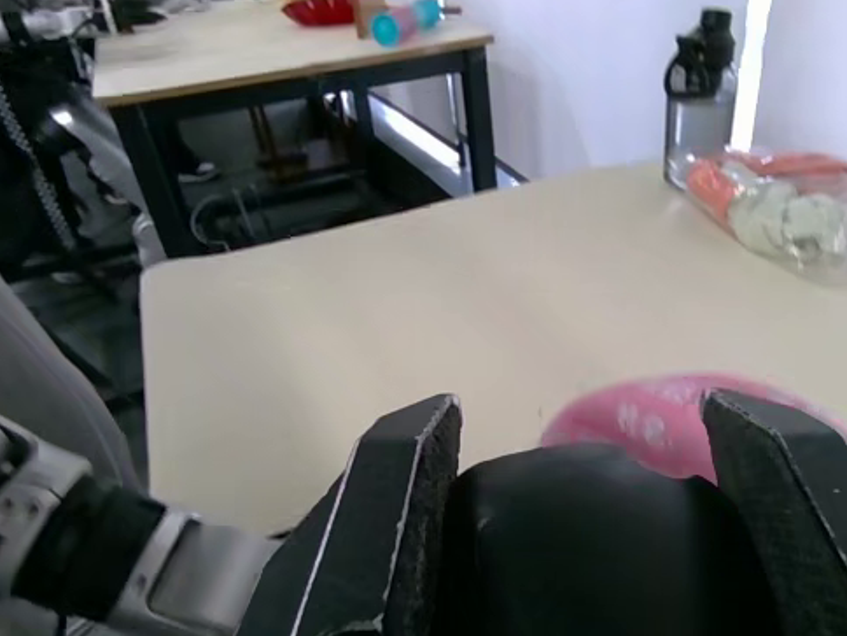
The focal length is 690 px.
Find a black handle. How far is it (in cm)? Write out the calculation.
Location: (594, 629)
Edges: (443, 621), (777, 621)
Apparent size = 777 - 443 = 334 px
Real size ≈ 3.4 cm
Depth = focal length * real size / apparent size = 690 * 3.4 / 334 = 7.0 cm
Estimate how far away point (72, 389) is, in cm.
89.8
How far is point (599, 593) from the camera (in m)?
0.069
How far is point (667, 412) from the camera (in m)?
0.301
